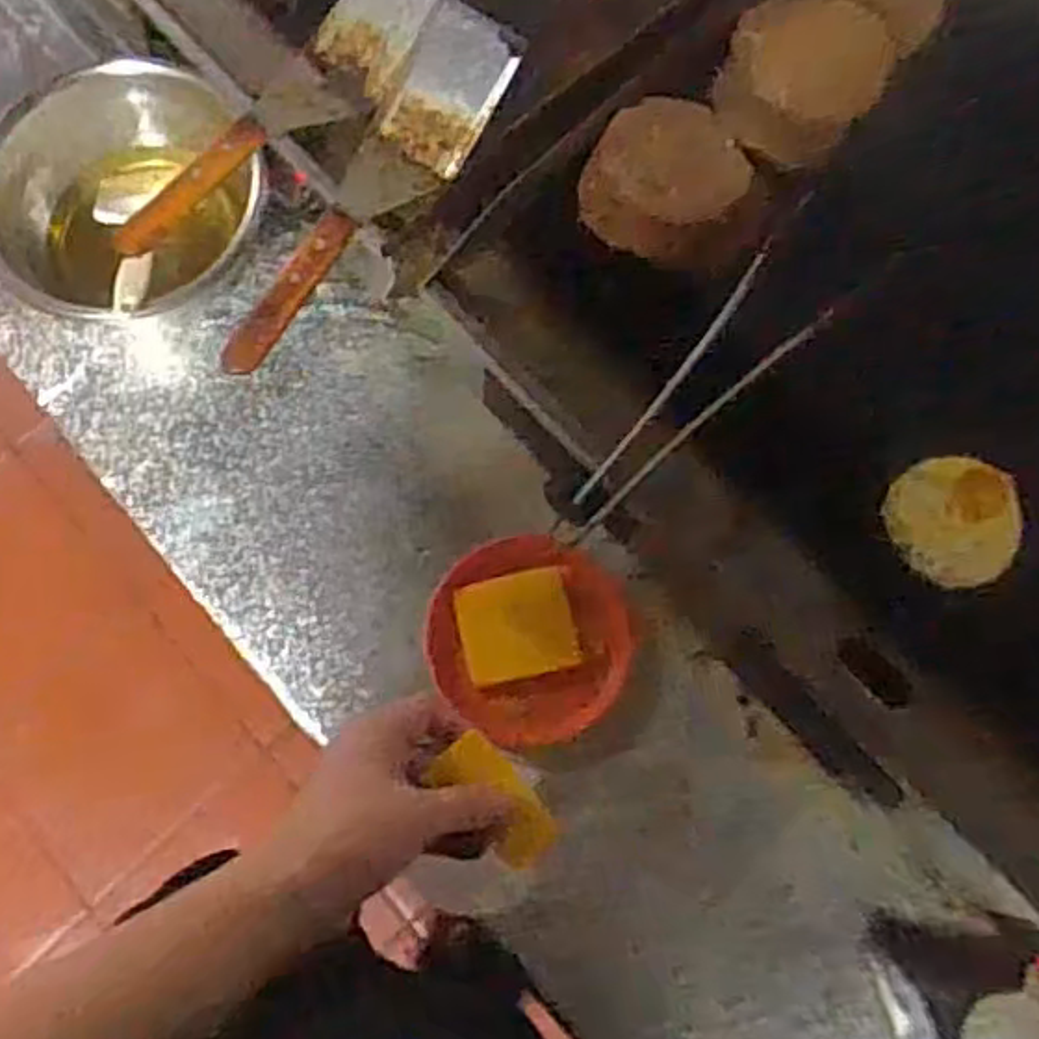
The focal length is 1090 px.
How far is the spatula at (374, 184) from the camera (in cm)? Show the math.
Opposite edges: (472, 7), (243, 376)
Physical span ≈ 29.0 cm
Span in the image = √((472 - 243)² + (376 - 7)²) = 434 px
Distance from the camera = focal length × physical span / span in the image = 1090 × 29.0 / 434 = 72.8 cm
